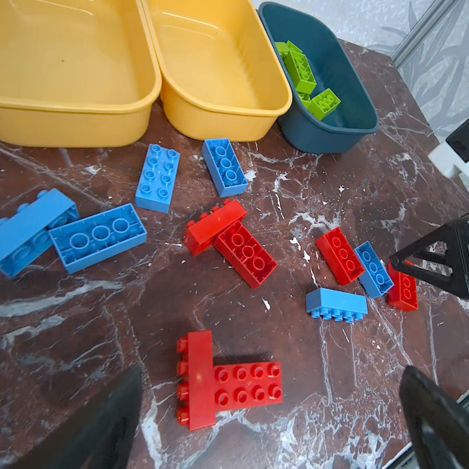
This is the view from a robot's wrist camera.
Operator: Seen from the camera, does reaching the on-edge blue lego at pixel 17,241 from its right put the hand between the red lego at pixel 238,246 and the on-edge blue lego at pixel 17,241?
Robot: yes
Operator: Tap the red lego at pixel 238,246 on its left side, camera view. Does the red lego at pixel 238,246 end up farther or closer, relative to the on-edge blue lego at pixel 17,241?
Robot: farther
